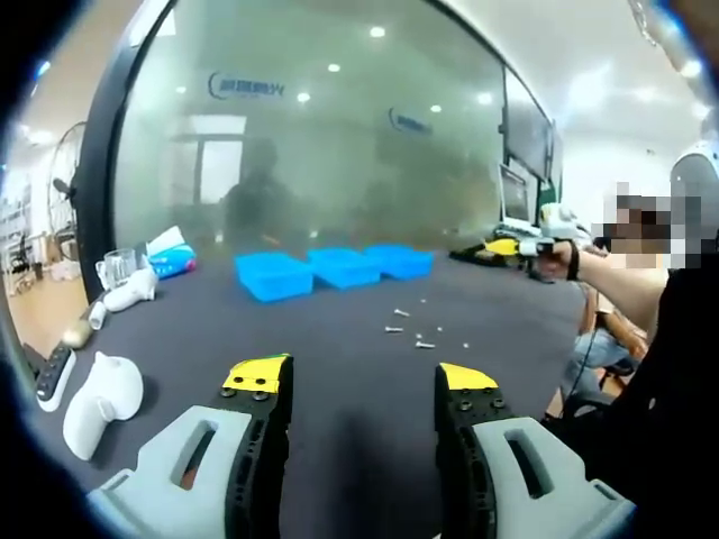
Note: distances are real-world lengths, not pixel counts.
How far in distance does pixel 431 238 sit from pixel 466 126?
0.63m

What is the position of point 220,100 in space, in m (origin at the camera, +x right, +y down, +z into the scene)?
(-0.419, -0.472, 0.466)

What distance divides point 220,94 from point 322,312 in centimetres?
67.4

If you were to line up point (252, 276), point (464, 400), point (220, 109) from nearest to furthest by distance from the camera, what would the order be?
point (464, 400) < point (252, 276) < point (220, 109)

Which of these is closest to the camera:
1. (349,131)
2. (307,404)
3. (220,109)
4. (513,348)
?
(307,404)

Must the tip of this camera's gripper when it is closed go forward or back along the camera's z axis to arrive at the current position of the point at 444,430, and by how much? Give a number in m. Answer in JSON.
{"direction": "back", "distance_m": 0.053}

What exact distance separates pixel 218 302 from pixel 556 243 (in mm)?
669

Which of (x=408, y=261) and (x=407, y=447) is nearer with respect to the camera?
(x=407, y=447)

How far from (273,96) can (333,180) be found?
344 millimetres

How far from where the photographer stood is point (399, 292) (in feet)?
1.68

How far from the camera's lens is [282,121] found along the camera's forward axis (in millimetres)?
585

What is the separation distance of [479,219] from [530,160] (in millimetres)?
459

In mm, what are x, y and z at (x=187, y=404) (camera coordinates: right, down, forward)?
(-178, 139, 155)

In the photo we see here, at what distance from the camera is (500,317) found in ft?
1.25

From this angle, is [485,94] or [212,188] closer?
[212,188]

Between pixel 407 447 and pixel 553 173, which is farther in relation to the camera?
pixel 553 173

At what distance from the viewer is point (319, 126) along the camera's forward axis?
648 mm

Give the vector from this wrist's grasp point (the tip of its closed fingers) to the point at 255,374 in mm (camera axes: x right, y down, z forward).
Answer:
(-43, -5, -41)

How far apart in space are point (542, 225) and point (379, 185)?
1.873 feet

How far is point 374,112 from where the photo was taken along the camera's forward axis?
73.1 centimetres

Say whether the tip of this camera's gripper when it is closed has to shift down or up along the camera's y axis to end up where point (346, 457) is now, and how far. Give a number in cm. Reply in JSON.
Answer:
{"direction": "down", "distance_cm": 9.8}

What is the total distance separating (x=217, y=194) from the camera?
1.791 ft

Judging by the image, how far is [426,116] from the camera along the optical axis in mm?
848

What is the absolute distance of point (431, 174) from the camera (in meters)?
0.93

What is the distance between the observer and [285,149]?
61.7 cm

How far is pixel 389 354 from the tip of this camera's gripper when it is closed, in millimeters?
178

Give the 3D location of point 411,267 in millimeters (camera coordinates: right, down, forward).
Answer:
(115, 8, 602)
